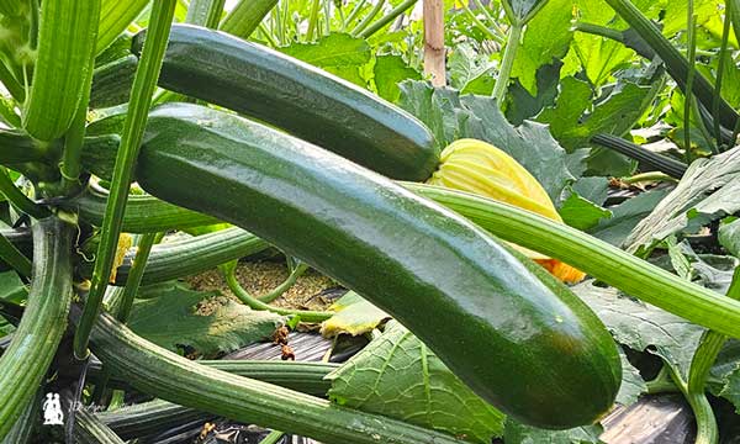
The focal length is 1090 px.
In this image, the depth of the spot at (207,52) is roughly 571 mm.
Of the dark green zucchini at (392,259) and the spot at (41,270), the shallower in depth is the dark green zucchini at (392,259).
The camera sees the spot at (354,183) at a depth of 462 mm.
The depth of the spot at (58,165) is 558 mm.
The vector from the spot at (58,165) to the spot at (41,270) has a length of 54 mm.
